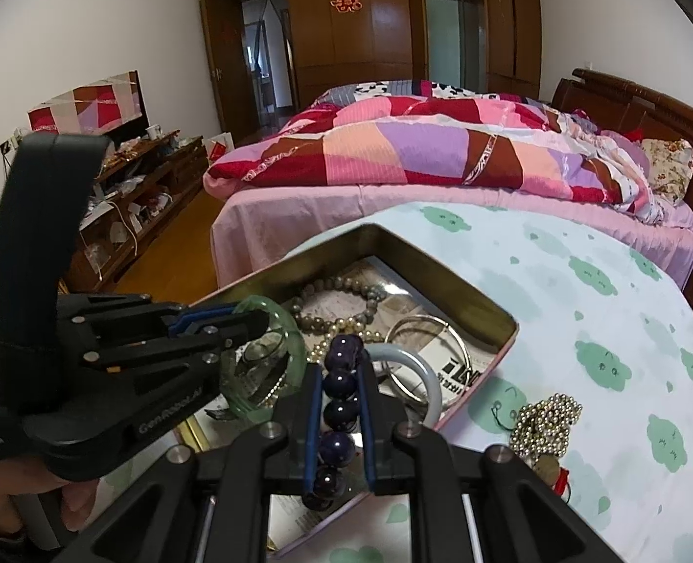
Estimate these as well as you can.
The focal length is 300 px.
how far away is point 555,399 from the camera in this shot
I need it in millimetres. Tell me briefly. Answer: Measured from the camera, point 555,399 is 159 millimetres away.
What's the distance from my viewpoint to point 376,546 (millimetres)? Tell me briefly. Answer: The depth of point 376,546 is 110 millimetres.
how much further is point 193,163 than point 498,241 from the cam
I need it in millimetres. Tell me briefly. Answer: The depth gap between point 498,241 and the farther point 193,163 is 1581 millimetres.
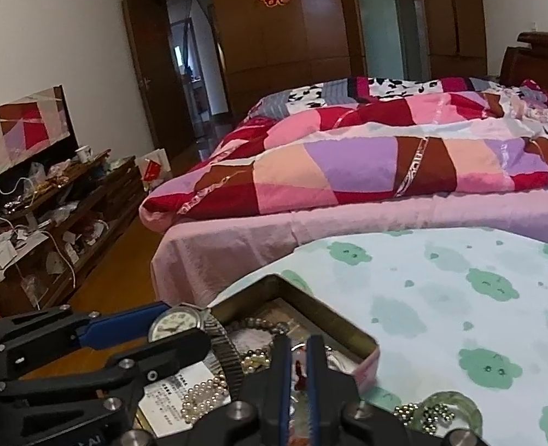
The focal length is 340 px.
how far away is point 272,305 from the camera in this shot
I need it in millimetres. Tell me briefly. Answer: Measured from the camera, point 272,305 is 360 millimetres away.
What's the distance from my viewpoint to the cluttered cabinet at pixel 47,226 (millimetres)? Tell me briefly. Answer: The depth of the cluttered cabinet at pixel 47,226 is 1437 millimetres.
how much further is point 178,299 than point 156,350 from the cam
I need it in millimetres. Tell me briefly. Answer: The depth gap between point 156,350 and the farther point 178,299 is 837 millimetres.
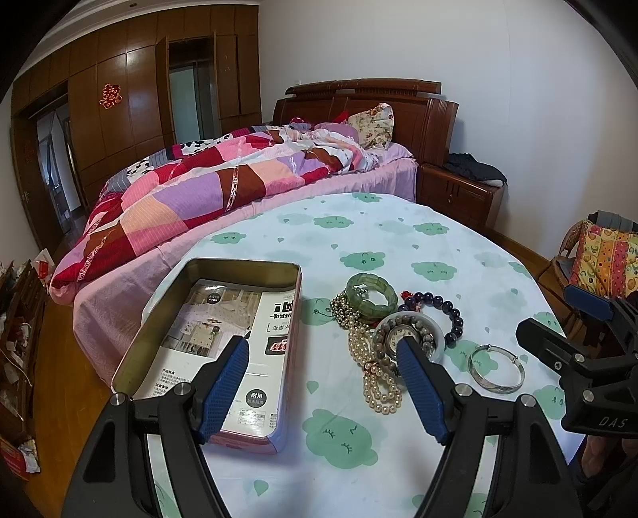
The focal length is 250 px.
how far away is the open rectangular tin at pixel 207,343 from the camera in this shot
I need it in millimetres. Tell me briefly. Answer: Measured from the camera, the open rectangular tin at pixel 207,343 is 233 millimetres away.
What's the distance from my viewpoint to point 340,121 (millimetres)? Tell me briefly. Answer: The depth of point 340,121 is 1620 millimetres.
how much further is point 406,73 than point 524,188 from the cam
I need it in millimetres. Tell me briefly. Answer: The depth gap between point 524,188 and the farther point 406,73 is 197 millimetres.
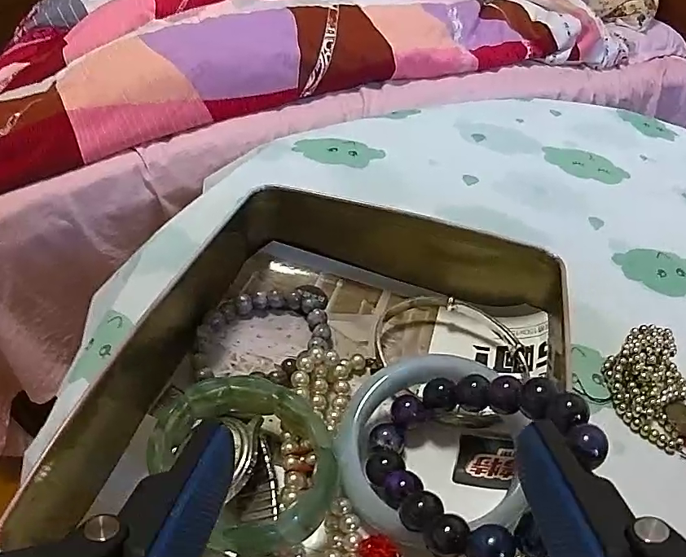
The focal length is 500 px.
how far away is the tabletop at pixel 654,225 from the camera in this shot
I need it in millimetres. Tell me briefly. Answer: Measured from the camera, the tabletop at pixel 654,225 is 294 millimetres away.
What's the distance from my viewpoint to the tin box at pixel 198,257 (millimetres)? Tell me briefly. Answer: The depth of the tin box at pixel 198,257 is 192 millimetres.
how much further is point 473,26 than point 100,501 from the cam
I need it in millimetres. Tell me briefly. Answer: The depth gap between point 100,501 and the farther point 473,26 is 807 millimetres.
